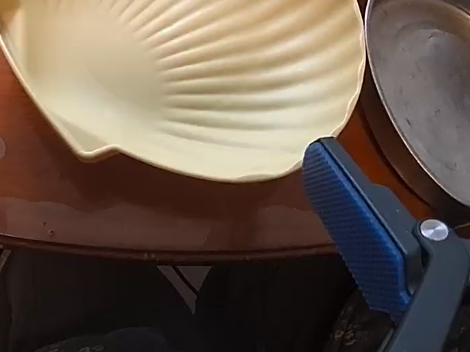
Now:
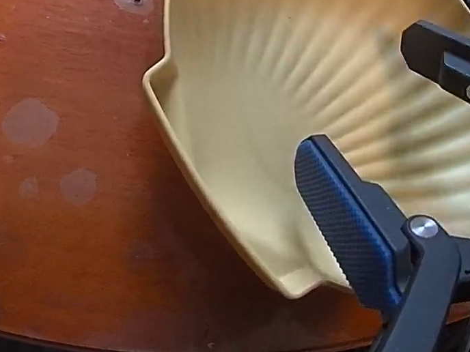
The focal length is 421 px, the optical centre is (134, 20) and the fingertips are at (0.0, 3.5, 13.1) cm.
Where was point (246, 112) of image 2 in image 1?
[84, 36]
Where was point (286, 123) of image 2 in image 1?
[122, 45]
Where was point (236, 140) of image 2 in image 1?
[75, 58]
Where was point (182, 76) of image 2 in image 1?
[25, 8]
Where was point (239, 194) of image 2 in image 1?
[68, 95]
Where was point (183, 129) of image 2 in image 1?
[18, 45]
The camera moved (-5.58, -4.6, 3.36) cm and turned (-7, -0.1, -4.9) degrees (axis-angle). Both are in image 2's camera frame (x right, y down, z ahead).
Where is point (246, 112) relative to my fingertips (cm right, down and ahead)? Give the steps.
In image 1: (84, 36)
Lens distortion: small
Without the rotation = (84, 36) rotated by (7, 0.1, 4.9) degrees = (86, -20)
Parallax in x = 86 - 246 = -160 px
Pixels from centre = 86 - 134 = -48 px
Depth = (focal length * move right - pixels from centre * move ahead) / parallax = (421 * (-5.58) - (-48) * 3.36) / (-160) = (-2349.18 - (-161.28)) / (-160) = -2187.9 / (-160) = 13.7 cm
Right of the camera: about 3.8 cm
Down from the camera: about 3.1 cm
From the fingertips = (right, down, depth) - fingertips = (3.8, 3.1, 13.7) - (0.0, 3.5, 13.1) = (3.8, -0.4, 0.6) cm
Between the fingers? maybe
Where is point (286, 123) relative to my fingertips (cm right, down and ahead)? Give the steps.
In image 1: (122, 45)
Lens distortion: significant, but it mostly cancels in the depth
Without the rotation = (122, 45) rotated by (7, 0.1, 4.9) degrees = (123, -8)
Parallax in x = 123 - 286 = -163 px
Pixels from centre = 123 - 134 = -11 px
Depth = (focal length * move right - pixels from centre * move ahead) / parallax = (421 * (-5.58) - (-11) * 3.36) / (-163) = (-2349.18 - (-36.96)) / (-163) = -2312.22 / (-163) = 14.2 cm
Right of the camera: about 5.5 cm
Down from the camera: about 3.7 cm
From the fingertips = (right, down, depth) - fingertips = (5.5, 3.7, 14.2) - (0.0, 3.5, 13.1) = (5.5, 0.2, 1.1) cm
Between the fingers? no
